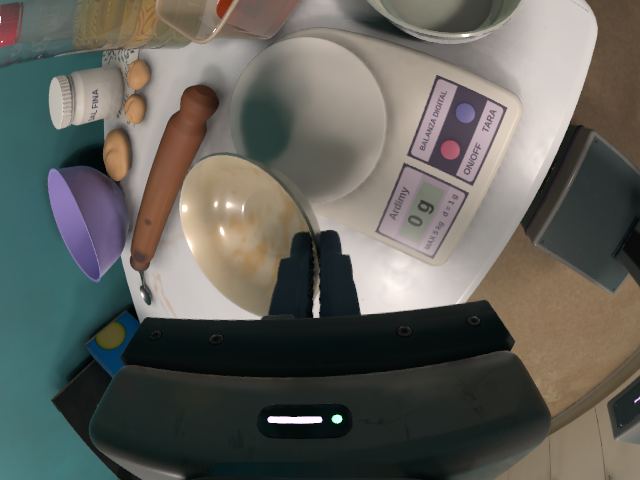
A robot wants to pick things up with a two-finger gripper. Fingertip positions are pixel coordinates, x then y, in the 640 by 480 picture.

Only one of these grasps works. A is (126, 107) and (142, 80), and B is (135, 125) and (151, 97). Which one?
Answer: B

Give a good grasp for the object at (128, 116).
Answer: [[136, 83], [143, 133]]

